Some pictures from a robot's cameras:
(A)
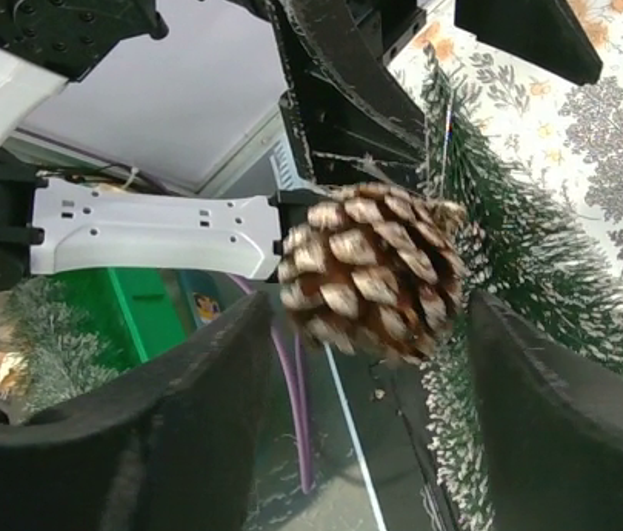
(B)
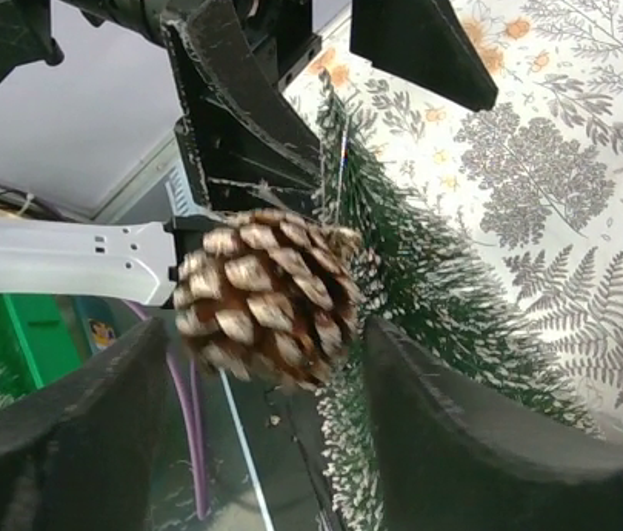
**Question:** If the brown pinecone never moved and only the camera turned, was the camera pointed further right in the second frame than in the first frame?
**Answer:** yes

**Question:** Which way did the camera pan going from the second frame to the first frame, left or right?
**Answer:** left

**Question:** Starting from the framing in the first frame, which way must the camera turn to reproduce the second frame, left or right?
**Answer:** right

